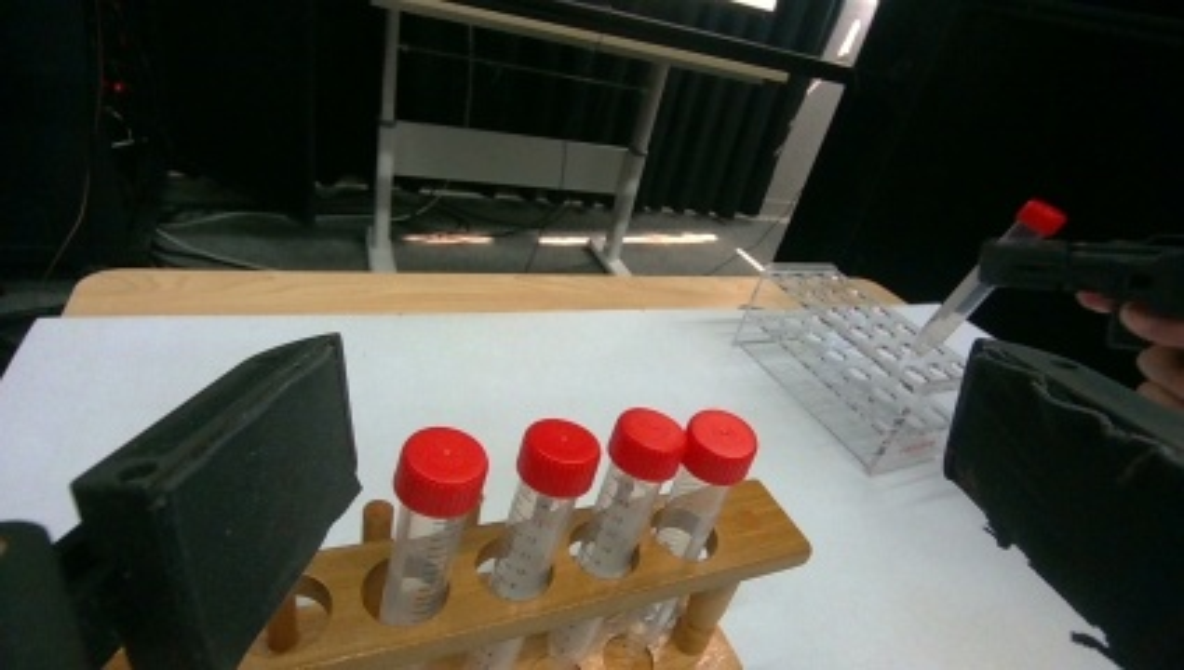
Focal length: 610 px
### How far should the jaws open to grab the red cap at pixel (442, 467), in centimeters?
1.9

